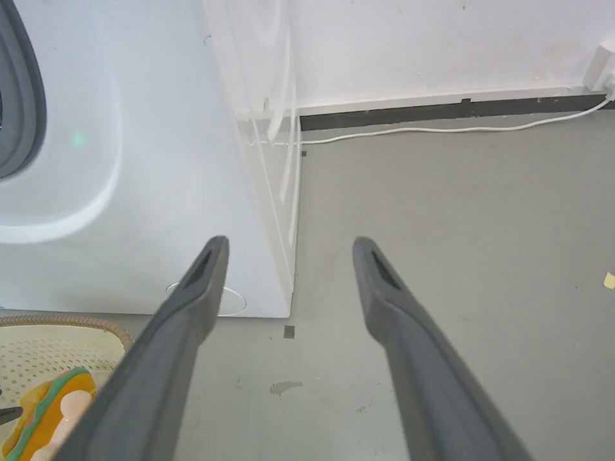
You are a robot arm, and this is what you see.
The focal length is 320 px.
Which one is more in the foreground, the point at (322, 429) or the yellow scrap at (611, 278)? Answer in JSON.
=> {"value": "point at (322, 429)"}
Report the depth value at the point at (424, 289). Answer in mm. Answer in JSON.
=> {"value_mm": 528}
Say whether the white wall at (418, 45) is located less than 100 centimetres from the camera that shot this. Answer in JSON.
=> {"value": true}
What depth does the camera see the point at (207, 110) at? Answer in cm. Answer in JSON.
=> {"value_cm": 21}
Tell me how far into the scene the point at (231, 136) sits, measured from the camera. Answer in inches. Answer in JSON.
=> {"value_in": 9}
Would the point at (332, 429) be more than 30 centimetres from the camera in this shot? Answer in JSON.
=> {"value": true}
